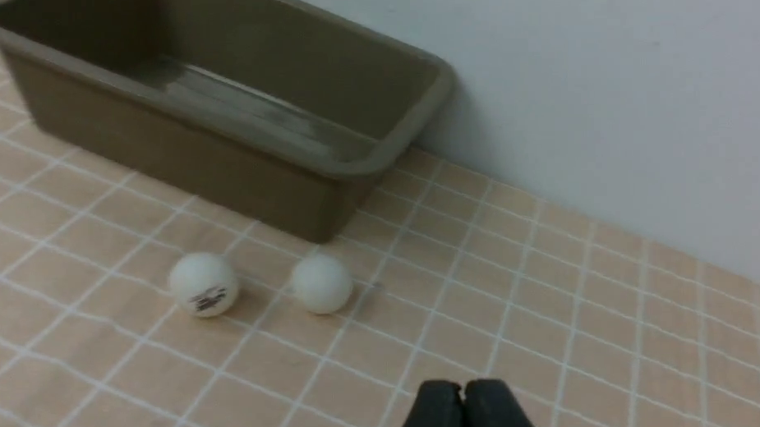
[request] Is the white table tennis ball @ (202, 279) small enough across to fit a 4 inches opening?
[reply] Yes.
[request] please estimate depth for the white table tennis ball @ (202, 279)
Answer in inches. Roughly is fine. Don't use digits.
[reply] Seventeen inches.
